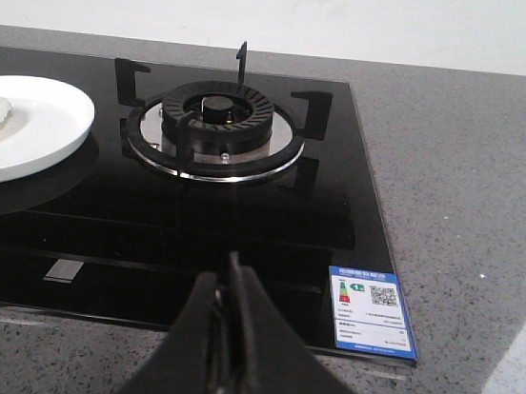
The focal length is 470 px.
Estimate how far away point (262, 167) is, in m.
0.415
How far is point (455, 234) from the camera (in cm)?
38.0
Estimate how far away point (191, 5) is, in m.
0.685
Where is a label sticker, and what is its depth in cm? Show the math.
Location: (370, 317)
Edge pixels: (334, 316), (404, 309)
Apparent span = sqrt((404 - 334)^2 + (316 - 309)^2) = 70 px
True span ≈ 4.7 cm
Distance from the camera = focal length * true span / apparent span = 470 * 4.7 / 70 = 31.6 cm
